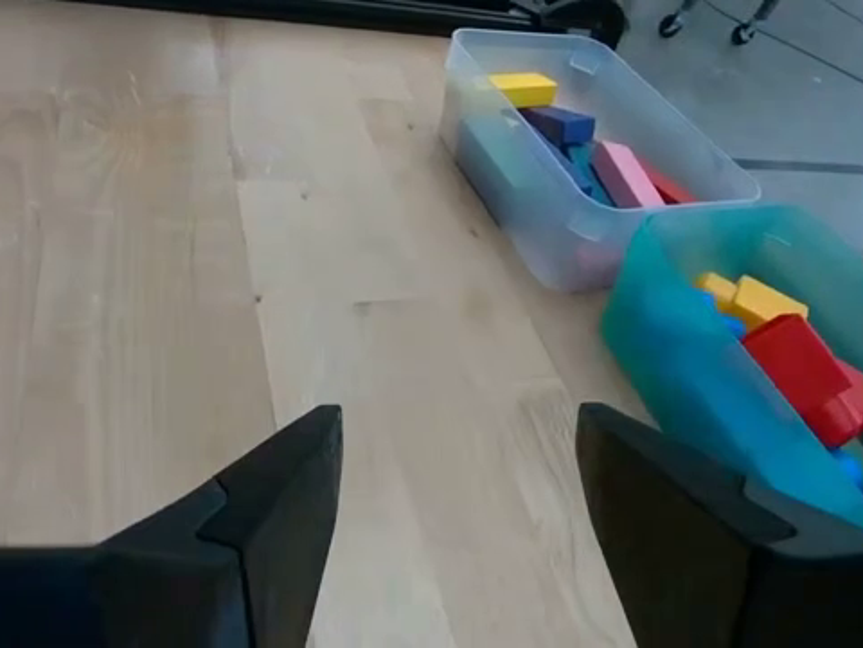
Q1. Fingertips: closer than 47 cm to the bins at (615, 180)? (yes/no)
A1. Yes

